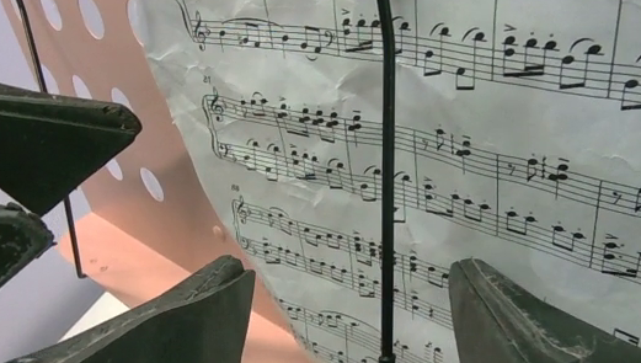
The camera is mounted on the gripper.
deeper of pixel (x=346, y=53) and pixel (x=204, y=41): pixel (x=204, y=41)
pixel (x=338, y=282) distance from viewpoint (millimeters): 185
depth of pixel (x=262, y=142) (millimeters): 175
closest between pixel (x=377, y=230) and pixel (x=222, y=334): pixel (x=222, y=334)
